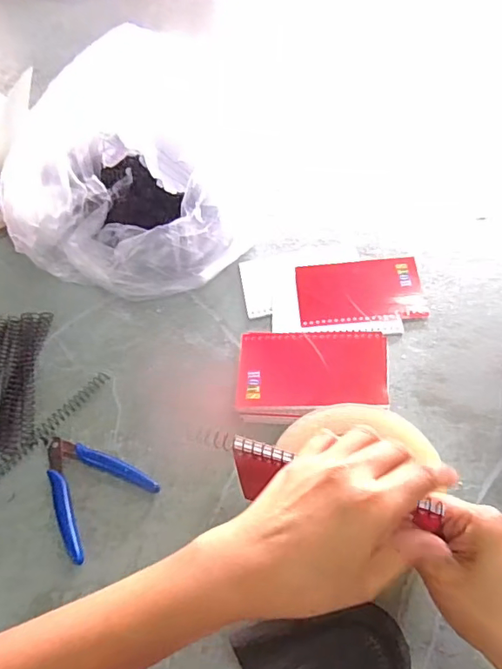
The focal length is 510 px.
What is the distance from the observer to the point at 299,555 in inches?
8.71

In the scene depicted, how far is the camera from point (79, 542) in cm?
41.4

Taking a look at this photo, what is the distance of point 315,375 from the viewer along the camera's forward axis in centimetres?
45.2

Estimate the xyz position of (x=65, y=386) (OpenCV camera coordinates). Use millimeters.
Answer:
(-184, 56, 519)

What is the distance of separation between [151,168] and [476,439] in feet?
1.363

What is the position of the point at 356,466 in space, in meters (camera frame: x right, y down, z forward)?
(0.053, 0.067, 0.248)

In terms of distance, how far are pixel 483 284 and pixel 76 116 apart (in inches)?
18.71

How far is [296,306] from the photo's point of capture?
0.539 metres

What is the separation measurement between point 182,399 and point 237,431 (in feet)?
0.213

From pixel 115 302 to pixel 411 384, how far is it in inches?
13.03

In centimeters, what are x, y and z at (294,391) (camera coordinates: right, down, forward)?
(3.9, 5.2, 44.4)

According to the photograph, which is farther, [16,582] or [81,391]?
[81,391]

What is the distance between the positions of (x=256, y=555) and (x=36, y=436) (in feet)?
1.080

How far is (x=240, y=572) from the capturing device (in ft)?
0.730

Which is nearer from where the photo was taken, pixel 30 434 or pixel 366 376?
pixel 366 376

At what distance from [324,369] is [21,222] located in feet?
1.158

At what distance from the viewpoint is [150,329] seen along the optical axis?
0.553 m

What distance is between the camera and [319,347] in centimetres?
46.6

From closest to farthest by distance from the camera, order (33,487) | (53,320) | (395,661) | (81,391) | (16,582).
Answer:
(395,661)
(16,582)
(33,487)
(81,391)
(53,320)

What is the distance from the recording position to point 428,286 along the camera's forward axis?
0.538m

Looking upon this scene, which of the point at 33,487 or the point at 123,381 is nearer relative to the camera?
the point at 33,487

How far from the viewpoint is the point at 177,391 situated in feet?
1.636

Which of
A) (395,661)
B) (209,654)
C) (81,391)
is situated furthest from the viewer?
(81,391)
